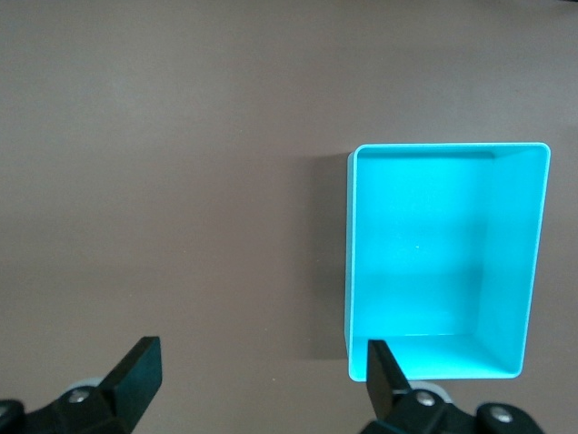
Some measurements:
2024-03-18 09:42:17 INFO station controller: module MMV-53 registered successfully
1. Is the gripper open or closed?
It is open.
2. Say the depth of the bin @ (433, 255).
54.4 cm
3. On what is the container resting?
The container is resting on a plain greyish-brown surface.
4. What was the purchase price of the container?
The photo cannot show this.
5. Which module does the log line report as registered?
The log line reports that module MMV-53 was registered.
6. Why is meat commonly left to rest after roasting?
Resting allows the meat to retain more of its juices when it is carved.
